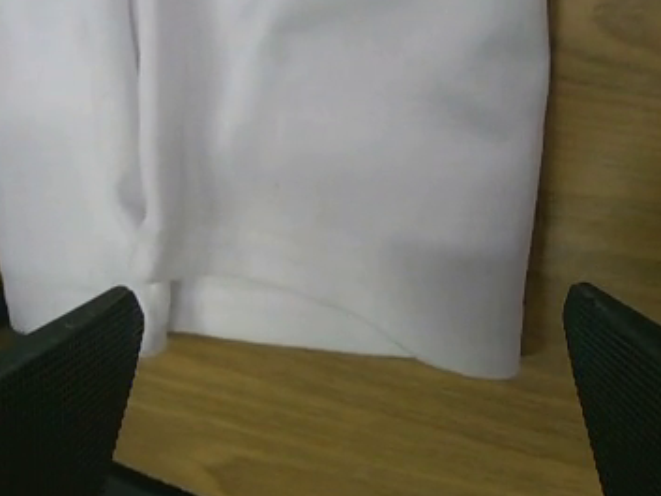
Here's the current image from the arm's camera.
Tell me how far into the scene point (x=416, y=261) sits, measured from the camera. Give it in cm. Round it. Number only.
20
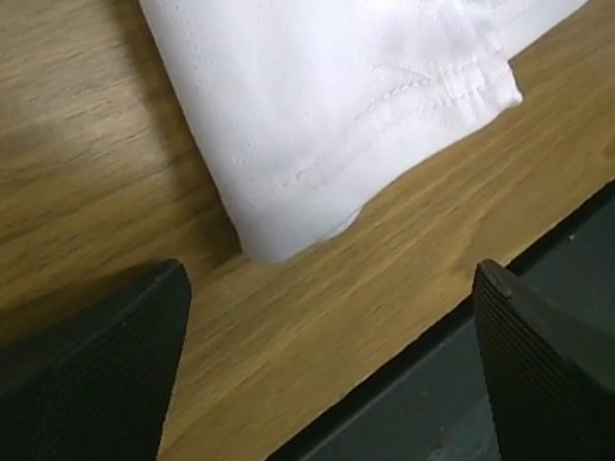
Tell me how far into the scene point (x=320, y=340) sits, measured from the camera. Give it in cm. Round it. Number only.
19
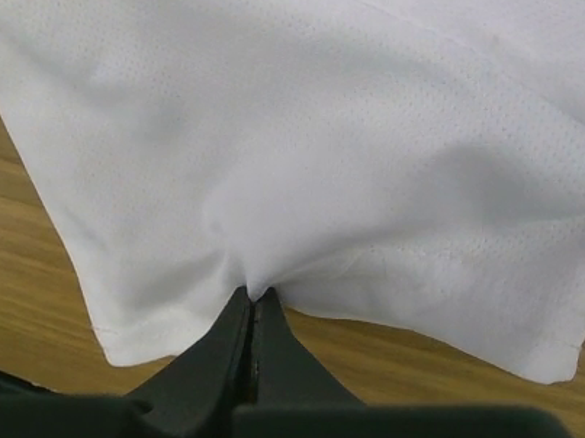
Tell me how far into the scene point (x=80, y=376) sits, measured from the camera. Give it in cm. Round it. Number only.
20
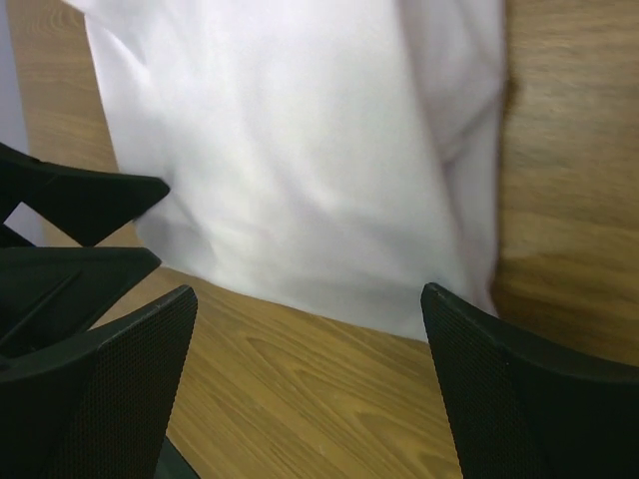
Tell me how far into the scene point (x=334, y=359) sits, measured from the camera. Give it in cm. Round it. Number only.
20
